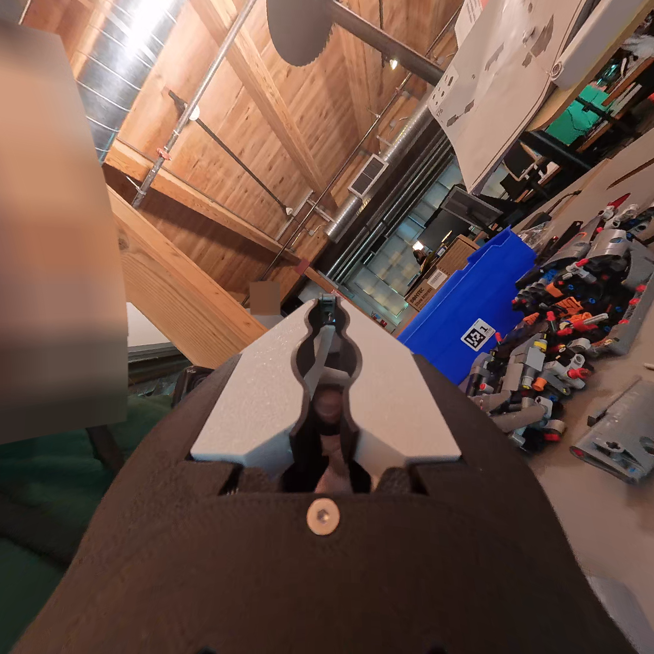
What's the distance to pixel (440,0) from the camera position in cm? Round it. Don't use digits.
three hundred sixty centimetres
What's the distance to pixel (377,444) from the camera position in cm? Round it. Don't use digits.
seven centimetres
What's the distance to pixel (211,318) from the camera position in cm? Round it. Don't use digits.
seventy-seven centimetres
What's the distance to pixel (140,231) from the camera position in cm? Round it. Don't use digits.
eighty-six centimetres
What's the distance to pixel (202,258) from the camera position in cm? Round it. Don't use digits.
three hundred ninety-four centimetres
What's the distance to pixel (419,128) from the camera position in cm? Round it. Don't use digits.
four hundred fifty-nine centimetres
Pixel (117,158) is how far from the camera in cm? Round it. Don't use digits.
one hundred ninety-eight centimetres
